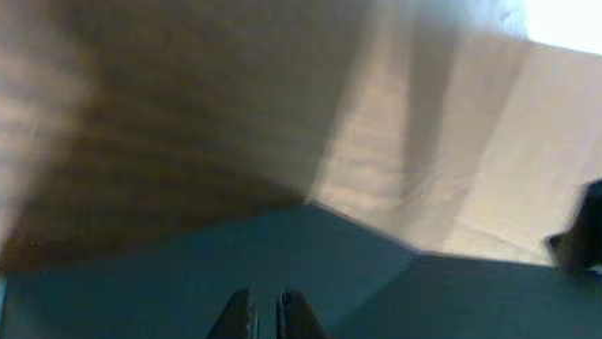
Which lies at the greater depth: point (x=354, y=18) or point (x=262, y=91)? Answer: point (x=354, y=18)
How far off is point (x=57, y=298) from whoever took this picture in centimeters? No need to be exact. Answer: 13
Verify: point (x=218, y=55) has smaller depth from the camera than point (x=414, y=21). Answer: Yes.
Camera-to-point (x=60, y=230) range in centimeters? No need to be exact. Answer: 15
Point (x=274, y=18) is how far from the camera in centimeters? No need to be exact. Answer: 20
